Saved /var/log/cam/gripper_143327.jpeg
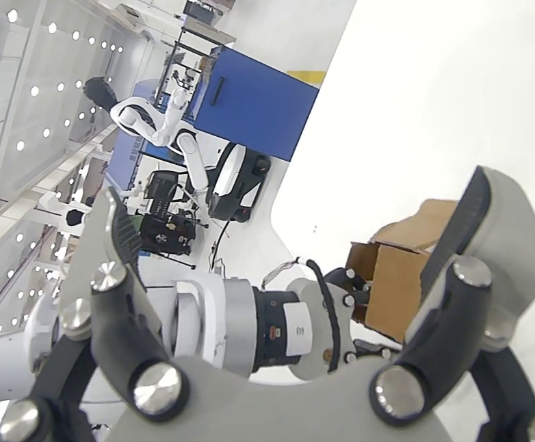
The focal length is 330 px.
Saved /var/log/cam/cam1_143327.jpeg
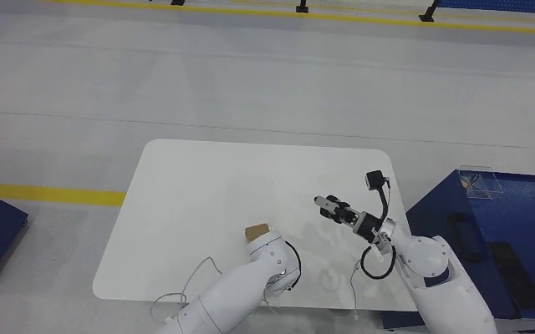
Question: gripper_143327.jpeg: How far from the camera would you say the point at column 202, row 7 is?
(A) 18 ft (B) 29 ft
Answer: (A) 18 ft

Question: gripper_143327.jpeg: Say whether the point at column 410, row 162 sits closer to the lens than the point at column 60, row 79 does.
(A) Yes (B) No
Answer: (A) Yes

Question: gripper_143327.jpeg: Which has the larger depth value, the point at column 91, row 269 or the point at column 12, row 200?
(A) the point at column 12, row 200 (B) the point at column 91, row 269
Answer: (A) the point at column 12, row 200

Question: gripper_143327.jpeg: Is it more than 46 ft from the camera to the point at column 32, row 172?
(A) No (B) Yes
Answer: (A) No

